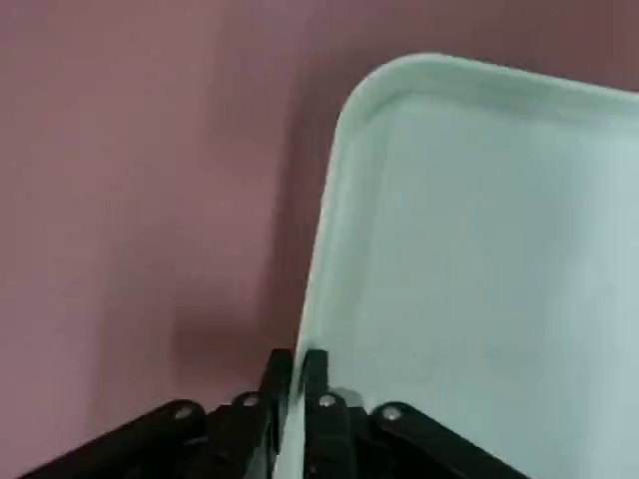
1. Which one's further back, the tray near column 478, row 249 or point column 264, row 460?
the tray near column 478, row 249
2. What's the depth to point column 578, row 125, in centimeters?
15.3 cm
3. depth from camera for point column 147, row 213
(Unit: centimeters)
15.3 cm
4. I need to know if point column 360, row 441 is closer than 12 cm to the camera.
yes
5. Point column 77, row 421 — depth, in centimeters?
15.9 cm
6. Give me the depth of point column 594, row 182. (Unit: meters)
0.155 m
